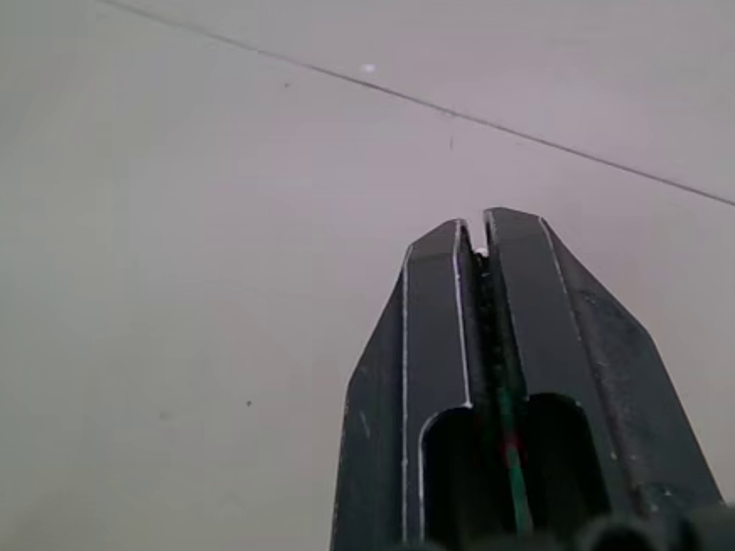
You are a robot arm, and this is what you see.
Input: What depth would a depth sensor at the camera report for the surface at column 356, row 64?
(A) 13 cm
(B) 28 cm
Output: (B)
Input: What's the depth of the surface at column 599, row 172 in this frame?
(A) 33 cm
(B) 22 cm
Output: (B)
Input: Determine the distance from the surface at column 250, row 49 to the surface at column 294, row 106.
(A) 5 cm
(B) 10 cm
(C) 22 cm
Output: (A)
